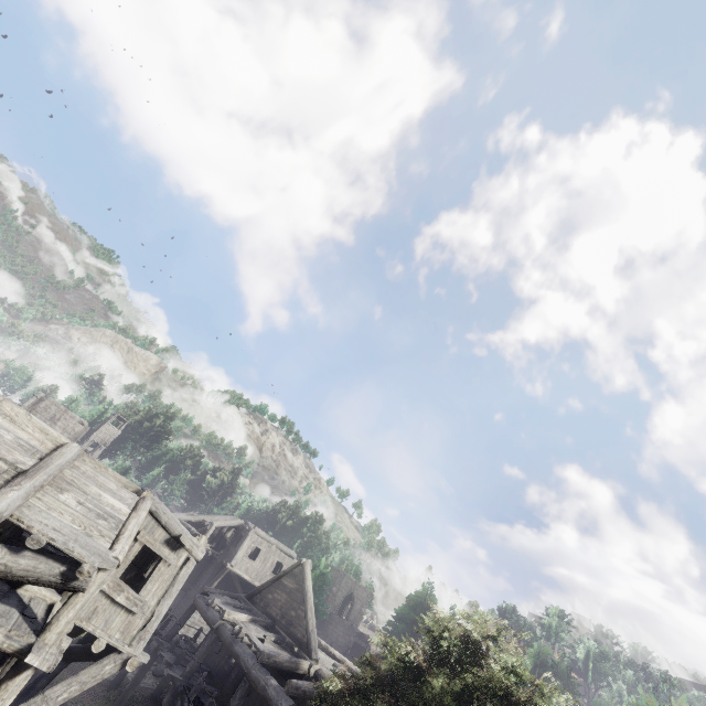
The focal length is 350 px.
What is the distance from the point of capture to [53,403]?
3394cm

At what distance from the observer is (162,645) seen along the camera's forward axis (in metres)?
17.3

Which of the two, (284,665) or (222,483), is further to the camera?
(222,483)

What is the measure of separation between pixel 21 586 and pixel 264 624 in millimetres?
11786

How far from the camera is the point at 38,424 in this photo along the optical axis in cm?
951

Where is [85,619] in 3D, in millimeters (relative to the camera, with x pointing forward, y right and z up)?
(9117, -6909, -6881)

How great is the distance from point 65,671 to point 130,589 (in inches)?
646

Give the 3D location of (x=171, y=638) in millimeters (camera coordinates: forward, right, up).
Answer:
(18406, -9462, -14869)

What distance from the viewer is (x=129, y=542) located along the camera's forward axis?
28.2ft

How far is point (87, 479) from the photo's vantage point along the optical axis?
939 centimetres

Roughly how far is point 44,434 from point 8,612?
4061 mm

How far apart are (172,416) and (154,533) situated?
252 feet

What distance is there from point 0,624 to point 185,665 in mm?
13465

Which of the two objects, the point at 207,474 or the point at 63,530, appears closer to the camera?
the point at 63,530

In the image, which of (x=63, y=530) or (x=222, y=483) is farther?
(x=222, y=483)

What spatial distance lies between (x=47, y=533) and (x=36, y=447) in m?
2.83

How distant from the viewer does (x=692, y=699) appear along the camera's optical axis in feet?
258

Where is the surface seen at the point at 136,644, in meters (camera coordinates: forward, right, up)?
(9.45, -5.80, -7.81)

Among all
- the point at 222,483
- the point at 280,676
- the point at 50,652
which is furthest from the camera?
the point at 222,483

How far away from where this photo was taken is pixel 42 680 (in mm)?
9430

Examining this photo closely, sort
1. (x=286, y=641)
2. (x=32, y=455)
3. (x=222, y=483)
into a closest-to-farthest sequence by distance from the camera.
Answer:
(x=32, y=455), (x=286, y=641), (x=222, y=483)

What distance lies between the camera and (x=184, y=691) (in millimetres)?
14008

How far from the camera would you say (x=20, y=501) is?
23.5 ft
